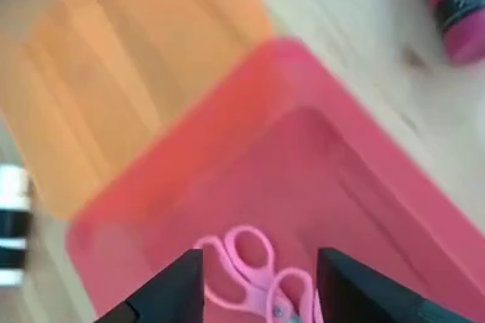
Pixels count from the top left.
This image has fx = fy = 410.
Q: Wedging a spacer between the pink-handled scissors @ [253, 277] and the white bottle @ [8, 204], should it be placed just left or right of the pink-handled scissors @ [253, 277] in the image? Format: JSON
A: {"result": "left"}
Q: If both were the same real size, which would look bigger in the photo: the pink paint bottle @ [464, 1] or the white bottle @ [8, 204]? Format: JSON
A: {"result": "the pink paint bottle"}
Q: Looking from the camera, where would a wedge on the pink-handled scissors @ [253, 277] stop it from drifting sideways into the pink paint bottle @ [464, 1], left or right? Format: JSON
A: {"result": "right"}
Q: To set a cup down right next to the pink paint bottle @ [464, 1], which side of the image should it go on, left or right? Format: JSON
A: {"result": "right"}
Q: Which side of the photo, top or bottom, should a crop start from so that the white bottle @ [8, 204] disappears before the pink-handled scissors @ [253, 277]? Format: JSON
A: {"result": "top"}
